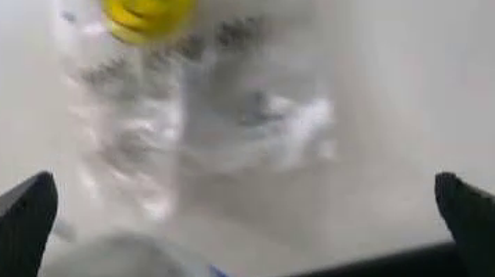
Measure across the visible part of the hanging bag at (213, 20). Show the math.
True size ≈ 28.7 cm
Endpoints: (58, 34), (315, 12)
Size in the image = √((315 − 58)² + (34 − 12)²) = 258 px
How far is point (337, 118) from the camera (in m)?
0.493
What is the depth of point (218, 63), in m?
0.459
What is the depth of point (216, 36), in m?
0.450
